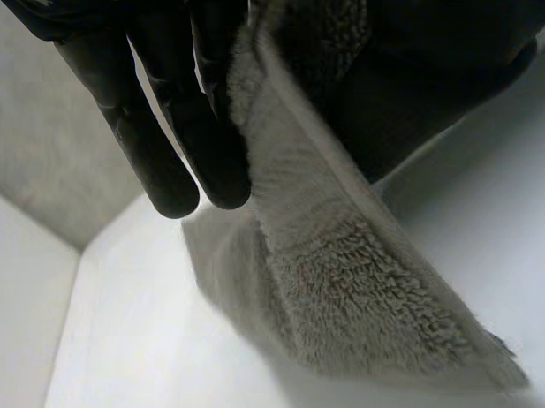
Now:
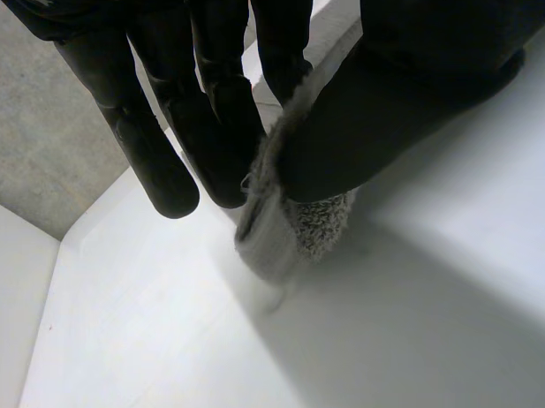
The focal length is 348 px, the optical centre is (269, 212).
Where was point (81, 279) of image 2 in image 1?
[102, 293]
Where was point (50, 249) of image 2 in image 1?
[73, 259]
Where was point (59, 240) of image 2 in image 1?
[81, 251]
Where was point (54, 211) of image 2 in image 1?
[77, 225]
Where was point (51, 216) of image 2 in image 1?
[75, 229]
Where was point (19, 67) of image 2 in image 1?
[59, 96]
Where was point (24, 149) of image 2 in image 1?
[56, 168]
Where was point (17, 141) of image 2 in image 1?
[50, 160]
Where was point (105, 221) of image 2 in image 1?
[125, 238]
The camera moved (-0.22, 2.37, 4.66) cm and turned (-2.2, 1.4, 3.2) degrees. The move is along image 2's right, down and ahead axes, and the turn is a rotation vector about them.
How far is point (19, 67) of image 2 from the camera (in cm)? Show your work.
Same point in image 1: (59, 96)
Lens distortion: small
Corrected for the turn = (59, 96) rotated by (2.2, -1.4, -3.2) degrees = (38, 92)
Shift in y = 92 - 67 = 25 px
Pixels from centre = 92 - 212 = -120 px
Depth = (focal length * move down - pixels from centre * move ahead) / shift = (348 * 2.37 - (-120) * 4.66) / 25 = (824.76 - (-559.2)) / 25 = 1383.96 / 25 = 55.4 cm
